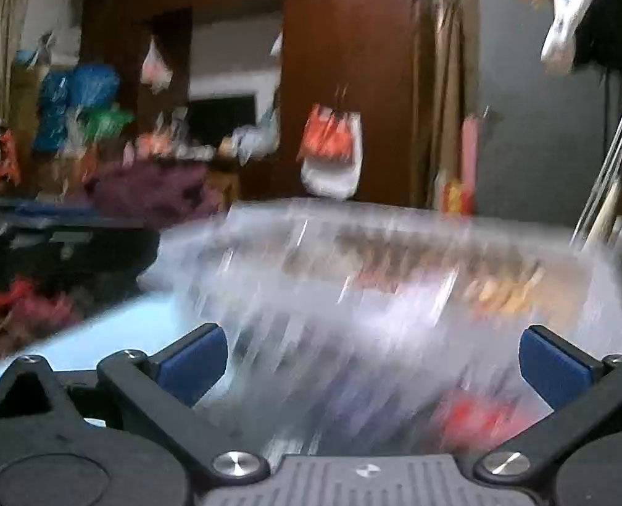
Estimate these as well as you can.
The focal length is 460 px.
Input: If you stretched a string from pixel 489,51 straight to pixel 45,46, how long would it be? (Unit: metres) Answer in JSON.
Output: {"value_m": 3.302}
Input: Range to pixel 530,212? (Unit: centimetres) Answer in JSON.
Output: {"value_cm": 243.3}
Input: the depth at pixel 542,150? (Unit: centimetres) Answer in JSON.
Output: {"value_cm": 233.3}
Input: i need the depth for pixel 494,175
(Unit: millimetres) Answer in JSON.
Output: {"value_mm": 2479}
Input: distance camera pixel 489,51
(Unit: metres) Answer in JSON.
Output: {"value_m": 2.302}
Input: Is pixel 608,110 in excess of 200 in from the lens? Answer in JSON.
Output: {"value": false}
